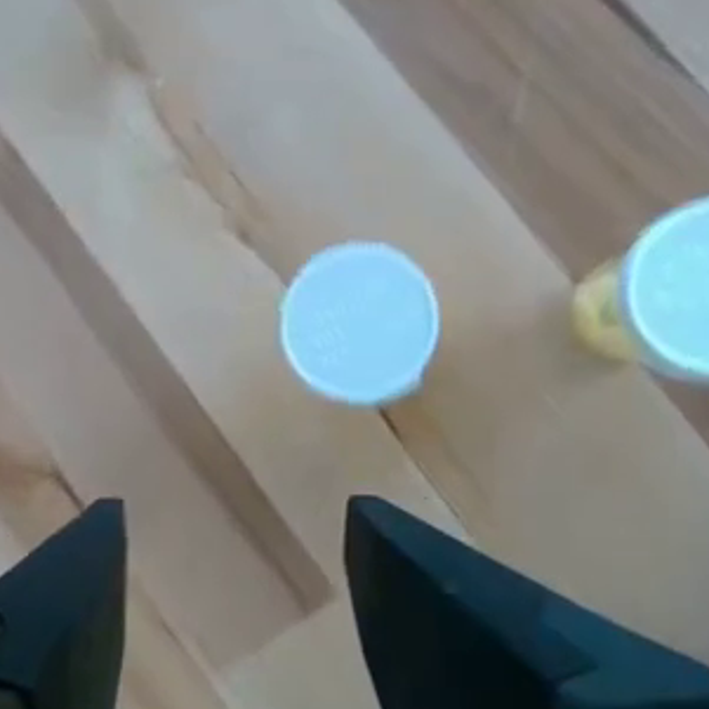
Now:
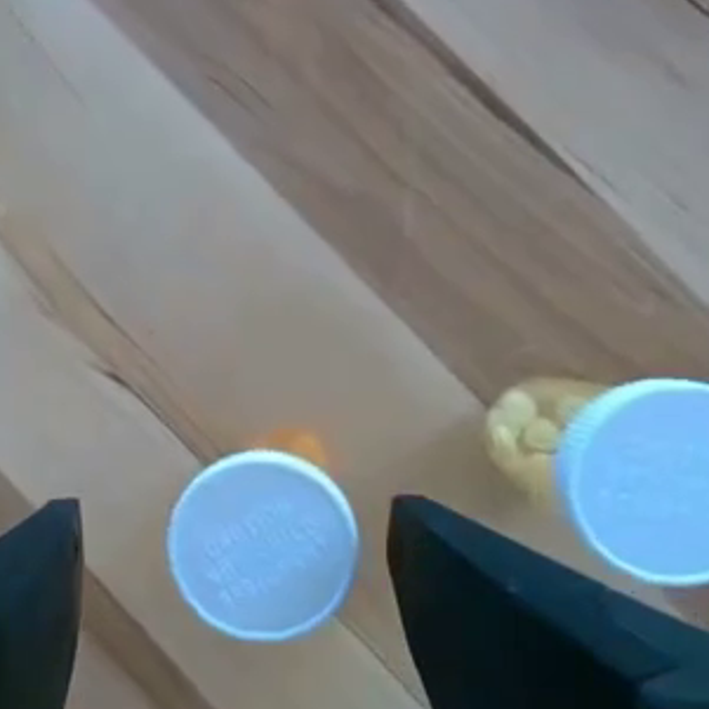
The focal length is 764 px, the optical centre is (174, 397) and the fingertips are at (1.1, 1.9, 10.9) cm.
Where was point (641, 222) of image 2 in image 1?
out of view
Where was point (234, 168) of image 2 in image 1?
[369, 59]
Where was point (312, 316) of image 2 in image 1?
[422, 191]
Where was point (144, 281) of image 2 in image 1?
[277, 152]
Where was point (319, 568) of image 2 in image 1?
[407, 337]
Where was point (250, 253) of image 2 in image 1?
[374, 132]
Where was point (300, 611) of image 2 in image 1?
[387, 376]
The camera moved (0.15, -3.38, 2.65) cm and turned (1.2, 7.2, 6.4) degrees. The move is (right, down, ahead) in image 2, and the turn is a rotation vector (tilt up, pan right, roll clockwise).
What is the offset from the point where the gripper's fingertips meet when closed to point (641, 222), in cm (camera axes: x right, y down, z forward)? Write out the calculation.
In image 1: out of view, so can't triangulate
Estimated depth ≈ 15.2 cm
Right of the camera = (x − centre x) × depth ÷ focal length = (641 − 174) × 15.2 ÷ 764 = 9.3 cm
Down from the camera = (y − centre y) × depth ÷ focal length = (222 − 397) × 15.2 ÷ 764 = -3.5 cm
Offset = (right, down, depth) − fingertips = (9.3, -3.5, 15.2) − (1.1, 1.9, 10.9) = (8.2, -5.4, 4.3) cm
Between the fingers? no
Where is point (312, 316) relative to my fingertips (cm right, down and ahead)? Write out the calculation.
In image 1: (422, 191)
Lens distortion: small
Without the rotation = (422, 191) rotated by (-1.2, -7.2, -6.4) degrees = (296, 194)
Shift in y = 194 − 316 = -122 px
Pixels from centre = 194 − 397 = -203 px
Depth = (focal length × move down − pixels from centre × move ahead) ÷ shift = (764 × (-3.38) − (-203) × 2.65) ÷ (-122) = (-2582.32 − (-537.95)) ÷ (-122) = -2044.37 ÷ (-122) = 16.8 cm
Right of the camera = (x − centre x) × depth ÷ focal length = (312 − 174) × 16.8 ÷ 764 = 3.0 cm
Down from the camera = (y − centre y) × depth ÷ focal length = (316 − 397) × 16.8 ÷ 764 = -1.8 cm
Offset = (right, down, depth) − fingertips = (3.0, -1.8, 16.8) − (1.1, 1.9, 10.9) = (1.9, -3.7, 5.9) cm
Between the fingers? no
